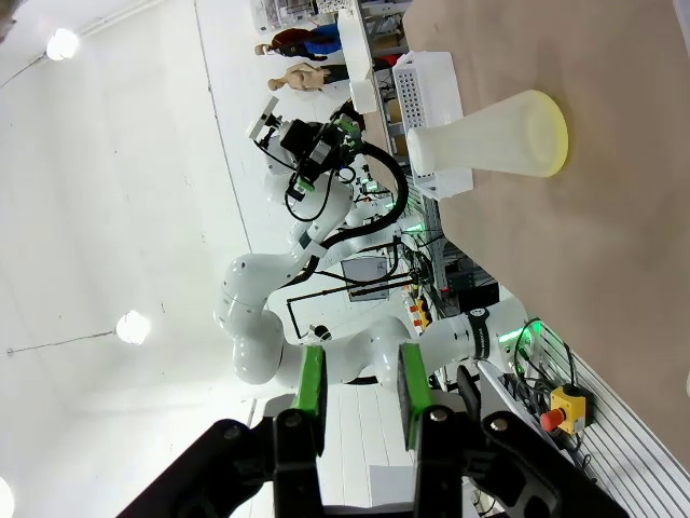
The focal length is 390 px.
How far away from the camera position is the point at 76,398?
377.6 centimetres

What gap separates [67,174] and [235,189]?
2296 mm

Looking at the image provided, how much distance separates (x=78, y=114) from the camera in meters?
3.76

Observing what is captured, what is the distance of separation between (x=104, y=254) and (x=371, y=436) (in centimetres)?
395.5

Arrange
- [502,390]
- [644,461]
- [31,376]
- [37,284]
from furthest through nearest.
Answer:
1. [37,284]
2. [31,376]
3. [502,390]
4. [644,461]

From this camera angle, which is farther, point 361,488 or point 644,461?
point 361,488

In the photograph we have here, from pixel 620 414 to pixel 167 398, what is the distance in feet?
13.84

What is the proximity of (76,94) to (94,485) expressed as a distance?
4387 mm

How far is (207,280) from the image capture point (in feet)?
15.41

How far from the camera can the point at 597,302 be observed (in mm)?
375

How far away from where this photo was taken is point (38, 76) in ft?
11.24

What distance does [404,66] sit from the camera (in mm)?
746

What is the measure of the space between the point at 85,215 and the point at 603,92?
208.35 inches

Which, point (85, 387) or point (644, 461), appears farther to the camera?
point (85, 387)

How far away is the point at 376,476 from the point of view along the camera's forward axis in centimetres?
127.3

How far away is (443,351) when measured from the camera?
0.88 m

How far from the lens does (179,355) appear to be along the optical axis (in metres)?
4.55

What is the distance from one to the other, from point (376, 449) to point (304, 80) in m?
3.98

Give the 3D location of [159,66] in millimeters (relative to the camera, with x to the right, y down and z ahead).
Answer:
(-2222, -2349, 3795)

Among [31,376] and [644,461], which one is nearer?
[644,461]

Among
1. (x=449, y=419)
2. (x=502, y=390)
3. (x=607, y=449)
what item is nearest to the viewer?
(x=449, y=419)

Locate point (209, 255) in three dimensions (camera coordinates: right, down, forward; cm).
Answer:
(-170.5, -13.2, 461.0)

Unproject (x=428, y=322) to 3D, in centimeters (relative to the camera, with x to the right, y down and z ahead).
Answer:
(45.6, 31.6, 214.4)
